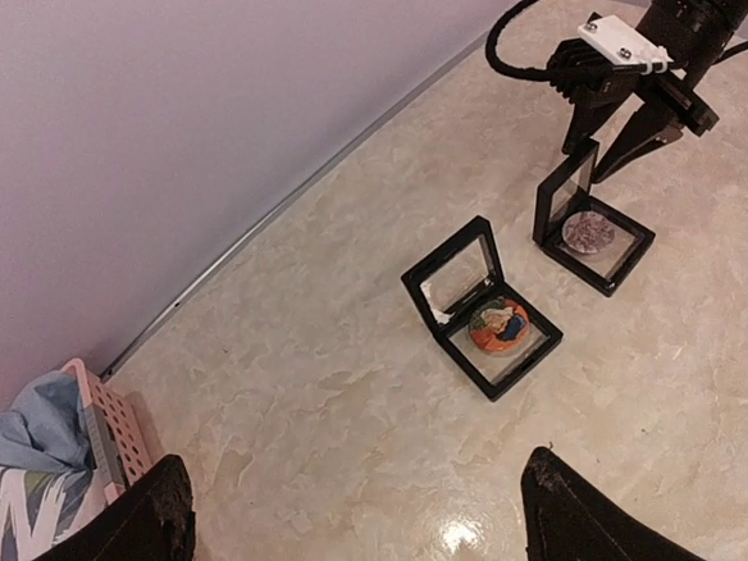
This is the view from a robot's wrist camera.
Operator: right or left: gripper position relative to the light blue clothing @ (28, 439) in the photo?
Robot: Right
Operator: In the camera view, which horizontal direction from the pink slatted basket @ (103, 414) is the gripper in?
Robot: Right
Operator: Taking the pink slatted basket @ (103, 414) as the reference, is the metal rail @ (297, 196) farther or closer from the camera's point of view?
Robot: Farther
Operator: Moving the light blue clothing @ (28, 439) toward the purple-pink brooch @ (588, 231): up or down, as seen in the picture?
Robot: Up
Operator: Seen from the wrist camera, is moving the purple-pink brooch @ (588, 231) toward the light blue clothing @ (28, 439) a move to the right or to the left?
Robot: Left
